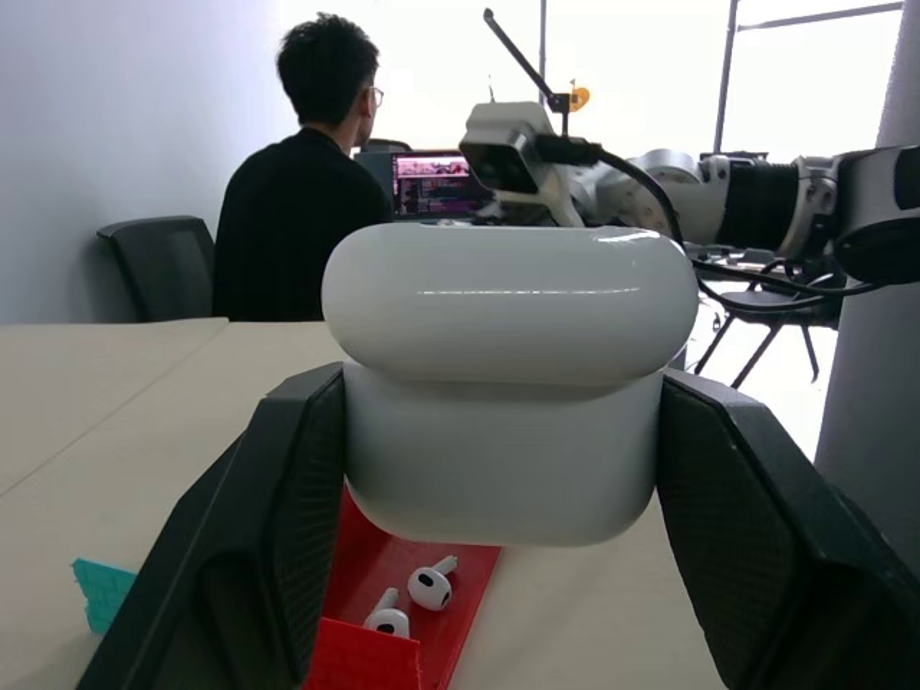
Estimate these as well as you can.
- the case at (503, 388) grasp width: 5.0 cm
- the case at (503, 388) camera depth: 8.6 cm
